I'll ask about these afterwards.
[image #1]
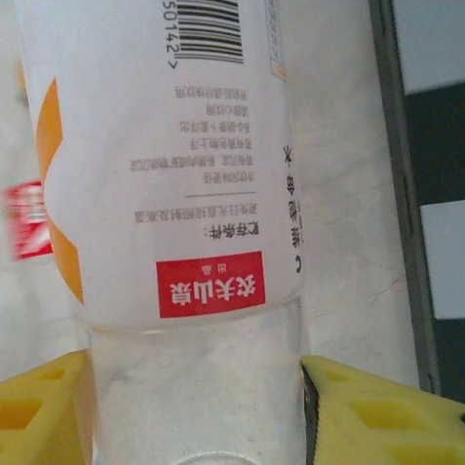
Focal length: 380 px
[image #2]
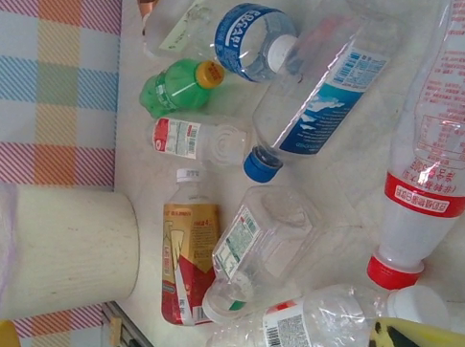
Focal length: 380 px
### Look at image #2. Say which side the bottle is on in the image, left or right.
right

